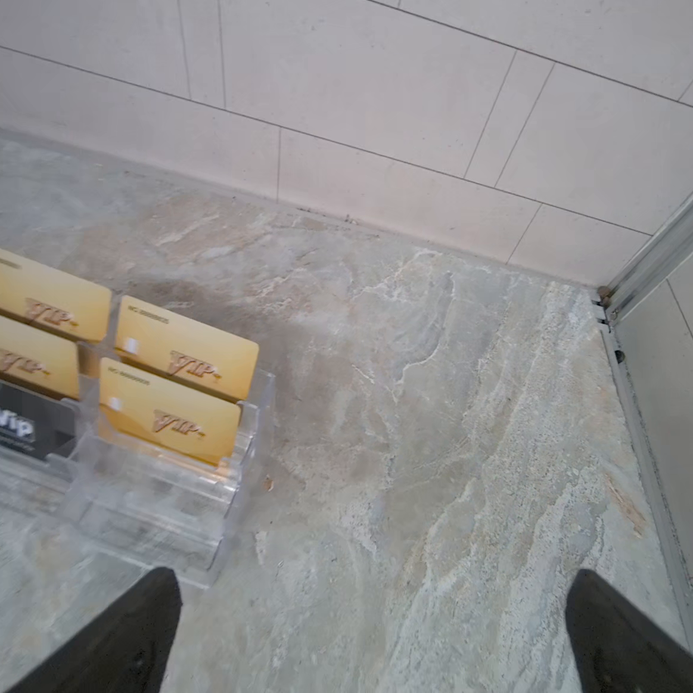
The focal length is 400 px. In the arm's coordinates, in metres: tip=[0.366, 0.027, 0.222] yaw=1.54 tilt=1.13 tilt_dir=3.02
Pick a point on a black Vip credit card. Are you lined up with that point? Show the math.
Black Vip credit card: pixel (9, 416)
Going straight down, the gripper lands at: (302, 652)
Offset right in the image ≈ -0.196 m
Offset up in the image ≈ 0.104 m
Image right, in the arm's axes = (cos(yaw), sin(yaw)) = (cos(1.54), sin(1.54)) = (0.031, 1.000)
Image up, in the arm's axes = (-sin(yaw), cos(yaw)) = (-1.000, 0.031)
Move = offset right × image right + offset up × image up = -0.196 × (0.031, 1.000) + 0.104 × (-1.000, 0.031) = (-0.110, -0.193) m
New position = tip + move = (0.366, 0.027) + (-0.110, -0.193) = (0.256, -0.166) m
Distance to move = √((-0.110)² + (-0.193)²) = 0.222 m
Lined up (within 0.02 m)? 0.222 ≥ 0.02, so no
